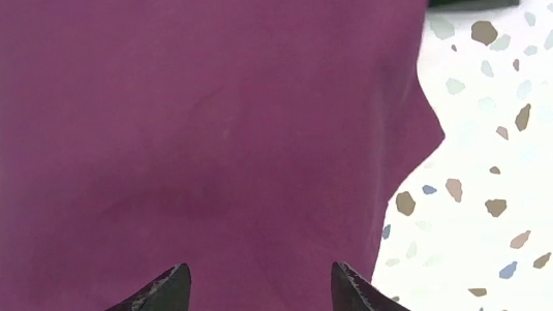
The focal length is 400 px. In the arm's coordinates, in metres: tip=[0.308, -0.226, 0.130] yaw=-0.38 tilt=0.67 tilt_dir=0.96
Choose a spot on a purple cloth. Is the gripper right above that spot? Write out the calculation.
Purple cloth: pixel (216, 112)
Where the gripper would land: (238, 209)
Gap right in the image ≈ -0.012 m
Gap up in the image ≈ 0.059 m
Image right, in the arm's axes = (cos(yaw), sin(yaw)) = (cos(-0.38), sin(-0.38)) = (0.929, -0.371)
Image up, in the arm's axes = (-sin(yaw), cos(yaw)) = (0.371, 0.929)
Move = gap right × image right + gap up × image up = -0.012 × (0.929, -0.371) + 0.059 × (0.371, 0.929) = (0.011, 0.059) m
Target = tip + move = (0.308, -0.226) + (0.011, 0.059) = (0.319, -0.167) m
Distance to move = √(0.011² + 0.059²) = 0.060 m
Lined up (within 0.02 m)? 0.060 ≥ 0.02, so no
